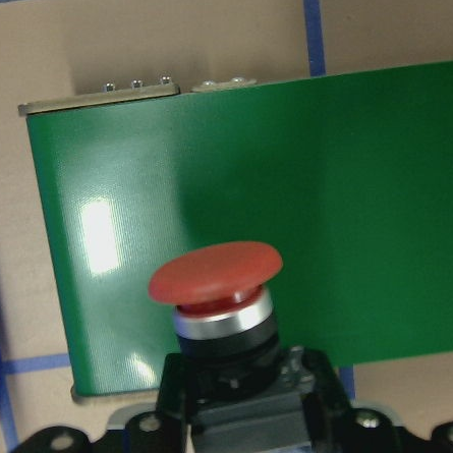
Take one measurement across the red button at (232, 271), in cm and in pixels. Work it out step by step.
True size ≈ 3.7 cm
Opposite edges: (152, 277), (279, 269)
Size in the image = √((279 − 152)² + (277 − 269)²) = 127 px
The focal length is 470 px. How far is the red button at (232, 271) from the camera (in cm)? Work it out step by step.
Distance from the camera = focal length × true size / size in the image = 470 × 3.7 / 127 = 13.7 cm
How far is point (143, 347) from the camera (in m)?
0.254
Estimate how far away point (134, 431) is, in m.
0.105
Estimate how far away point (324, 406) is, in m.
0.117
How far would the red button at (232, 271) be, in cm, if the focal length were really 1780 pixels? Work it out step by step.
Distance from the camera = focal length × true size / size in the image = 1780 × 3.7 / 127 = 51.9 cm
